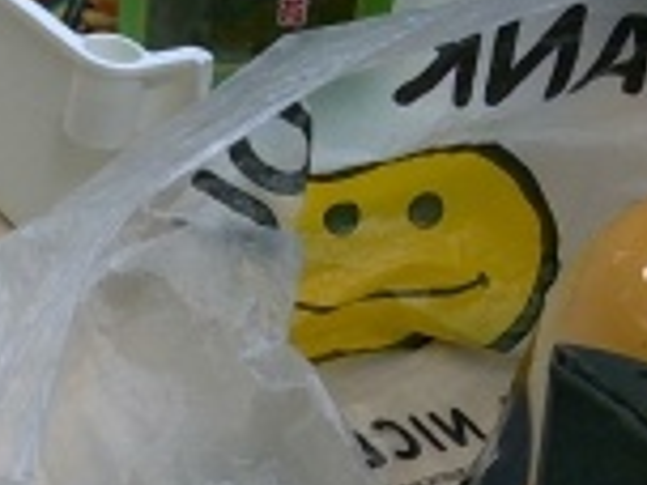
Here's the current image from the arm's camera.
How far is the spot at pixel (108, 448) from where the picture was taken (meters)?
Close to 0.174 meters.
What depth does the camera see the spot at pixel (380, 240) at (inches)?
Depth: 11.6 inches.
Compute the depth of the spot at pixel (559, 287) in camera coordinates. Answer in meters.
Its depth is about 0.144 meters.
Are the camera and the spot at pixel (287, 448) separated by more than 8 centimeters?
Yes.
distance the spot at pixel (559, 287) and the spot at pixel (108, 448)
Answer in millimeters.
Approximately 88 millimeters.
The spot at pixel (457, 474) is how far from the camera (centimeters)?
Roughly 27.1 centimeters.
